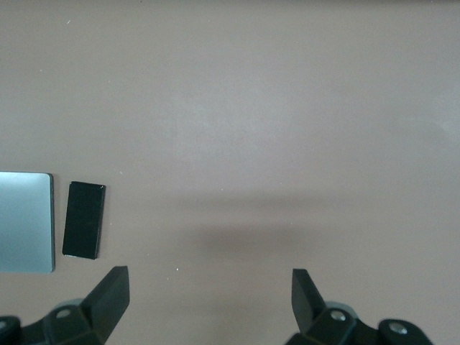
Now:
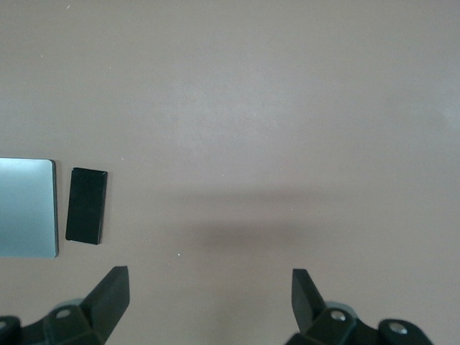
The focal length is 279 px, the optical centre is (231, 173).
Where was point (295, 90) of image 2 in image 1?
[294, 104]
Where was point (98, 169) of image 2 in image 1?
[96, 183]
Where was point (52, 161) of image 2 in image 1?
[49, 175]
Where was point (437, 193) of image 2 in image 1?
[437, 207]
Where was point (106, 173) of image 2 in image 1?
[104, 187]
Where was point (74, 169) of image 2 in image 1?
[72, 183]
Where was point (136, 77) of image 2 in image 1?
[135, 91]
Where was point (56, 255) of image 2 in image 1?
[52, 270]
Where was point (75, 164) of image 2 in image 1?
[73, 178]
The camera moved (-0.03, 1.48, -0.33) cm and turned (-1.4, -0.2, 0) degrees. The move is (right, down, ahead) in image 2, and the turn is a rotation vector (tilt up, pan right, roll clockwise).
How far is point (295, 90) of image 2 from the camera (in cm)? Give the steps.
In image 1: (294, 104)
Lens distortion: small
With the camera's turn undone = (294, 104) rotated by (1.4, 0.2, 0) degrees = (295, 97)
Disparity in y = 97 − 90 = 7 px, too small to triangulate
Estimated depth ≈ 56.0 cm
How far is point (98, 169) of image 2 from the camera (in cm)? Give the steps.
In image 1: (96, 183)
Lens distortion: small
With the camera's turn undone = (96, 183) rotated by (1.4, 0.2, 0) degrees = (97, 176)
Disparity in y = 176 − 169 = 7 px, too small to triangulate
Estimated depth ≈ 58.1 cm
